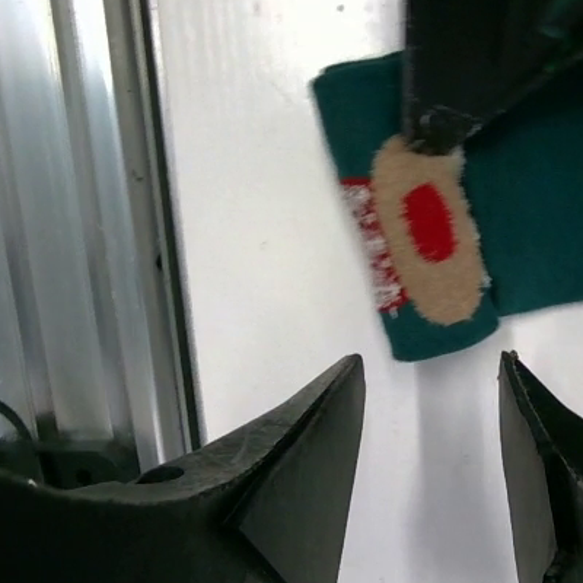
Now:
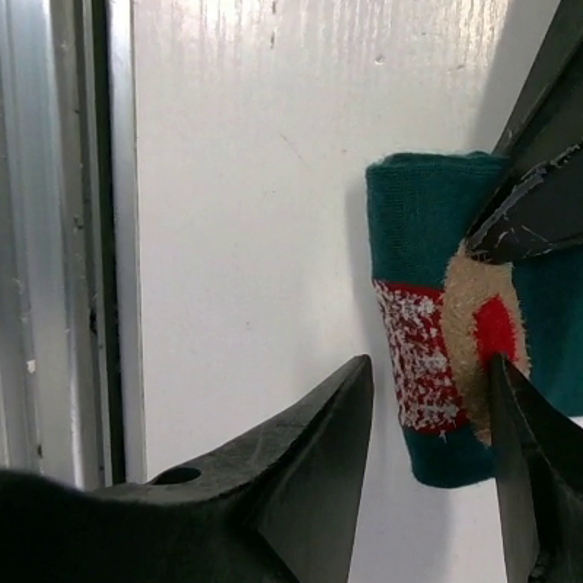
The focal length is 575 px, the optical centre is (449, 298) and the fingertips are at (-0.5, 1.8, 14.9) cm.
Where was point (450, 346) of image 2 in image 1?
[385, 228]
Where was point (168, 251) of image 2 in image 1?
[202, 190]
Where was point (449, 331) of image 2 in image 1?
[383, 215]
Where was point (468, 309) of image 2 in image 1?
[397, 194]
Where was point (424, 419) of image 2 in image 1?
[378, 299]
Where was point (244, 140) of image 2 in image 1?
[245, 91]
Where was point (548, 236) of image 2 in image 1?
[467, 110]
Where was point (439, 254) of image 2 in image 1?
[369, 148]
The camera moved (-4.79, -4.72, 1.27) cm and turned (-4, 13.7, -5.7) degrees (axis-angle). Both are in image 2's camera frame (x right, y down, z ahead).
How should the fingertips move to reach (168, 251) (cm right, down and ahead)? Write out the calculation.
In image 1: (202, 190)
Lens distortion: small
Without the rotation = (202, 190) rotated by (4, -13.7, 5.7) degrees = (27, 92)
Shift in y = 92 - 251 = -159 px
Pixels from centre = 92 - 298 = -206 px
Depth = (focal length * move down - pixels from centre * move ahead) / shift = (575 * (-4.72) - (-206) * 1.27) / (-159) = (-2714 - (-261.62)) / (-159) = -2452.38 / (-159) = 15.4 cm
Right of the camera = (x - centre x) * depth / focal length = (168 - 449) * 15.4 / 575 = -7.5 cm
Down from the camera = (y - centre y) * depth / focal length = (251 - 298) * 15.4 / 575 = -1.3 cm
Offset = (right, down, depth) - fingertips = (-7.5, -1.3, 15.4) - (-0.5, 1.8, 14.9) = (-7.0, -3.1, 0.5) cm
Between the fingers? no
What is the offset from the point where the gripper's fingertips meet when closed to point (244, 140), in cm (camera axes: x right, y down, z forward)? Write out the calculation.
In image 1: (245, 91)
Lens distortion: small
Without the rotation = (245, 91) rotated by (4, -13.7, 5.7) degrees = (91, -15)
Shift in y = -15 - 140 = -155 px
Pixels from centre = -15 - 298 = -313 px
Depth = (focal length * move down - pixels from centre * move ahead) / shift = (575 * (-4.72) - (-313) * 1.27) / (-155) = (-2714 - (-397.51)) / (-155) = -2316.49 / (-155) = 14.9 cm
Right of the camera = (x - centre x) * depth / focal length = (244 - 449) * 14.9 / 575 = -5.3 cm
Down from the camera = (y - centre y) * depth / focal length = (140 - 298) * 14.9 / 575 = -4.1 cm
Offset = (right, down, depth) - fingertips = (-5.3, -4.1, 14.9) - (-0.5, 1.8, 14.9) = (-4.8, -5.9, 0.0) cm
Between the fingers? no
